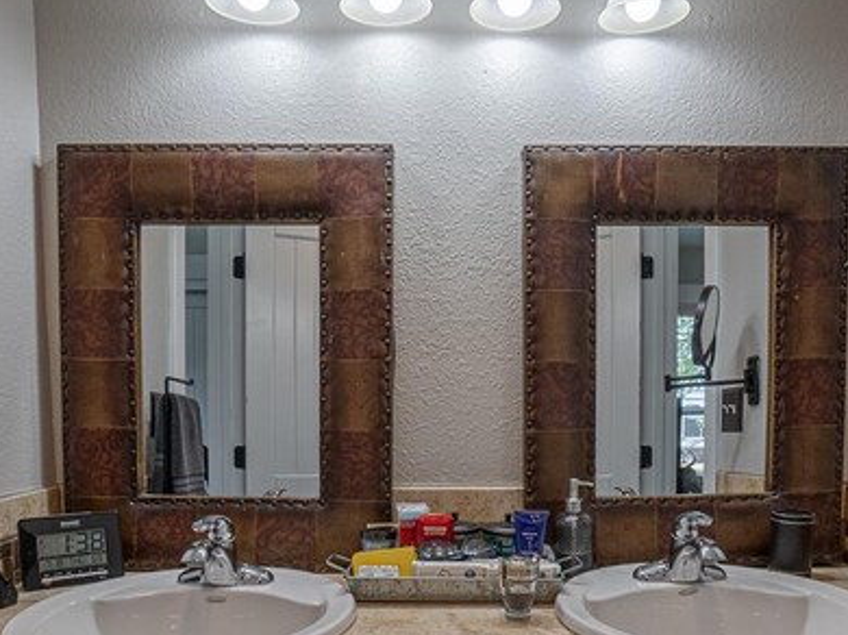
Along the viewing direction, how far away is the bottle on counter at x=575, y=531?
about 1.277 m
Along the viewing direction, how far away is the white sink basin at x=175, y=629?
about 1.203 m
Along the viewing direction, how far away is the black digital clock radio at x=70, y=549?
about 1.259 m
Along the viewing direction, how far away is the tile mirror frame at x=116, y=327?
about 1.333 m
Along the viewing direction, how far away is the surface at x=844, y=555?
about 1.361 m
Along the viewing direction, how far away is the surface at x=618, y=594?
about 1.196 m
